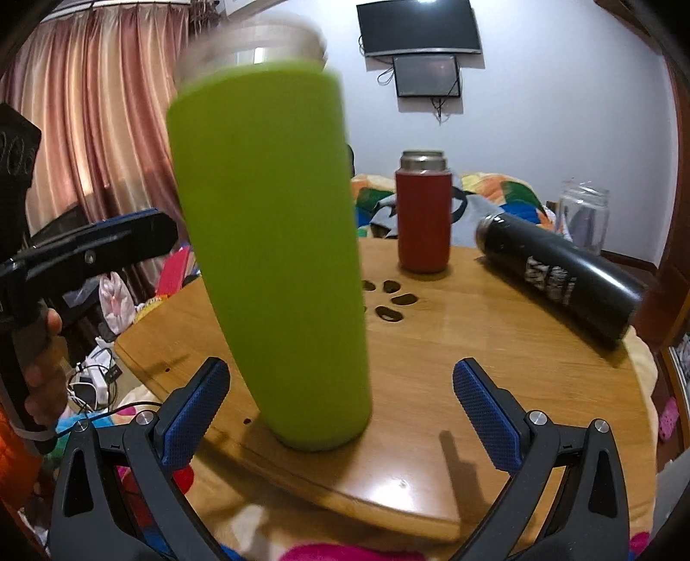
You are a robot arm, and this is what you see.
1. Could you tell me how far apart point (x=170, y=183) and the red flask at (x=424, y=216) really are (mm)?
Roughly 1907 mm
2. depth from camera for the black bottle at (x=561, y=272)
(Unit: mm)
Roughly 167 mm
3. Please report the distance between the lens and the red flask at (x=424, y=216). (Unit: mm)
Roughly 242 mm
